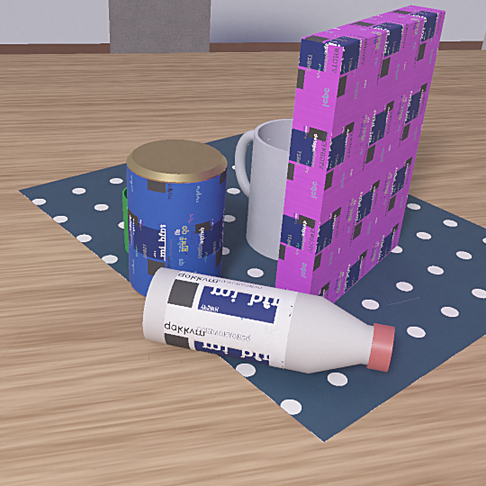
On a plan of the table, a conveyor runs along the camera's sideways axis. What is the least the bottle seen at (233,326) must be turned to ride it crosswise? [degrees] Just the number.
79
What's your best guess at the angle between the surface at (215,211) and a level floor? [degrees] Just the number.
90
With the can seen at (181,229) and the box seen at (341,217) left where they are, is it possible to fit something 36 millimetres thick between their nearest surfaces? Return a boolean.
True
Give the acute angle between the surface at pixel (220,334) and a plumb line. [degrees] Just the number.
10
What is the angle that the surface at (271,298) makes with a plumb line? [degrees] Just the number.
81
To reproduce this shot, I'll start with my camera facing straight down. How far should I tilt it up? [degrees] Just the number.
60
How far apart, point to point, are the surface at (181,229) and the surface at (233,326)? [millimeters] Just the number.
86
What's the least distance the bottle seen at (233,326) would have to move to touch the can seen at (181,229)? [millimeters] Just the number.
7
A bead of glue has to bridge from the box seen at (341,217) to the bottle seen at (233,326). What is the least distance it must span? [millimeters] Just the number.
12
